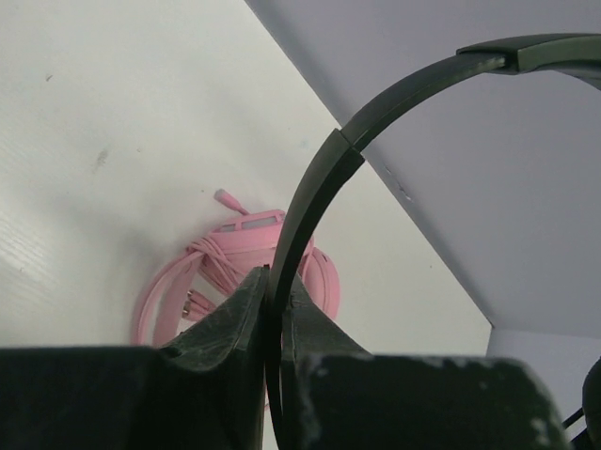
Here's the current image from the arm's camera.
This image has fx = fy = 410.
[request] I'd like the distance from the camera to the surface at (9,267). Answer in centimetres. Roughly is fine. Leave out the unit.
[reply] 30
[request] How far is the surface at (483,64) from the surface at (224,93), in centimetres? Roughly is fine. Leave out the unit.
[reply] 40
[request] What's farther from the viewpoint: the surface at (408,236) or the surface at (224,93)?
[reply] surface at (408,236)
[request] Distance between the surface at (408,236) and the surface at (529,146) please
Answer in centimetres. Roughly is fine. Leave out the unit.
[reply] 24
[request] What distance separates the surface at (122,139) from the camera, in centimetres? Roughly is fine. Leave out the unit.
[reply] 37
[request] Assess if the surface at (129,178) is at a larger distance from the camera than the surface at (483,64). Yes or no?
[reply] Yes.
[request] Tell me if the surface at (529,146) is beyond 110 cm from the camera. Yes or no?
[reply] No.
